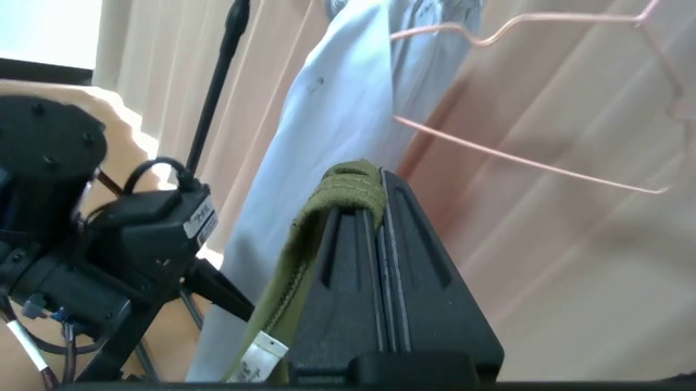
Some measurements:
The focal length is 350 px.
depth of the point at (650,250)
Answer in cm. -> It's about 45.0 centimetres away.
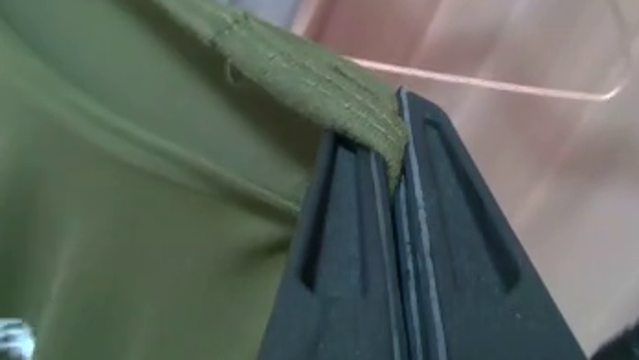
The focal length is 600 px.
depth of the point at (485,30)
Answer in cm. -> It's about 53.3 centimetres away.
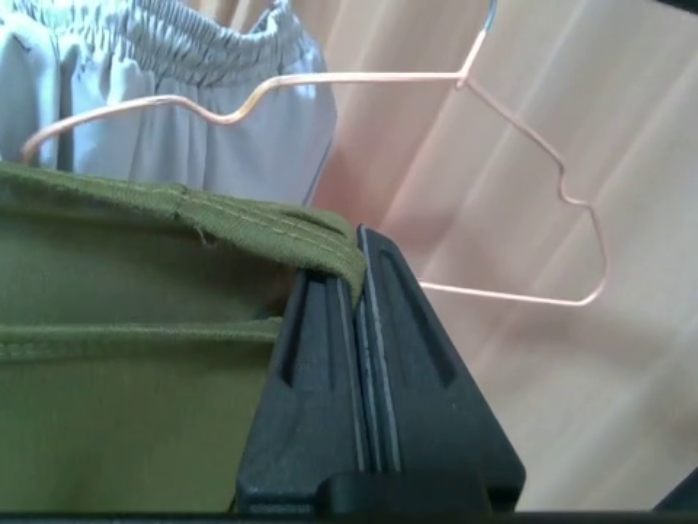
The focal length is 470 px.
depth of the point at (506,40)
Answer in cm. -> It's about 41.8 centimetres away.
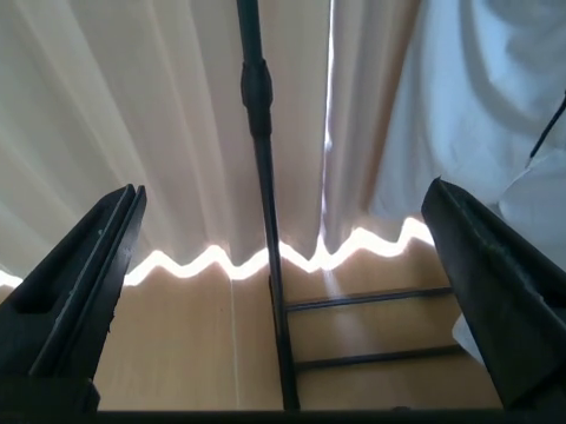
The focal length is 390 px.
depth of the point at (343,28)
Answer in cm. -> It's about 54.6 centimetres away.
